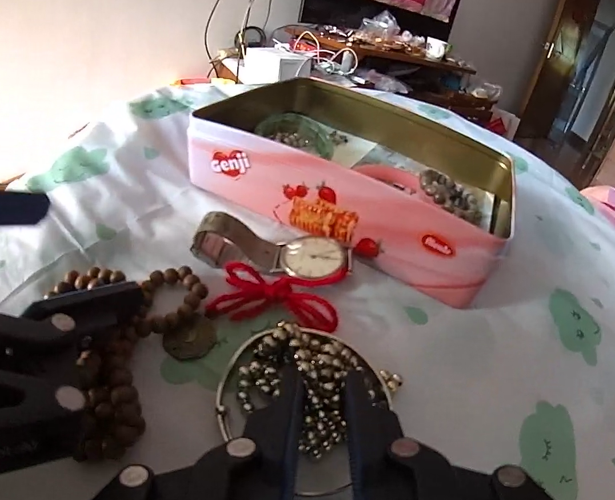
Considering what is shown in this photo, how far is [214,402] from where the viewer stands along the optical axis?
0.388 ft

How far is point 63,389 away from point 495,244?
0.558ft

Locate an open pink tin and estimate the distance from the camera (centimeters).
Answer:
(330, 189), 17.4 centimeters

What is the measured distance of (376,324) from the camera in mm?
156

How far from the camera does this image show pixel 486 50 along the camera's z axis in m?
1.890

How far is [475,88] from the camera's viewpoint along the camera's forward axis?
1.576 meters

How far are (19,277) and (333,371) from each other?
6.09 inches

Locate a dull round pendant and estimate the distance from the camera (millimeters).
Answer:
(190, 340), 135 millimeters

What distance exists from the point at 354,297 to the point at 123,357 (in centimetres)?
10.7

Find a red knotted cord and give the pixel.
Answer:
(272,297)

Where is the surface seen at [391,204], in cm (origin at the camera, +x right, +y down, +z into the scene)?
(4.0, -2.2, 16.2)

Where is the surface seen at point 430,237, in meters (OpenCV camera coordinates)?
(0.058, -0.007, 0.160)

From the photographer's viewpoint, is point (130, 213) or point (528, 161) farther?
point (528, 161)

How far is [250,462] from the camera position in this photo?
0.066 metres

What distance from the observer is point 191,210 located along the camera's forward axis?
0.652 feet

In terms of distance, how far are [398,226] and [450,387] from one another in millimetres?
79

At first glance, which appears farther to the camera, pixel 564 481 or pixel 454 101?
pixel 454 101

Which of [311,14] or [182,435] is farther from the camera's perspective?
[311,14]

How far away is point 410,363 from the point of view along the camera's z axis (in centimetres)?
14.2

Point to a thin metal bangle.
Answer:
(238,432)

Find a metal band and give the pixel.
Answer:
(272, 252)

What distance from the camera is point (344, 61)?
1.161 m
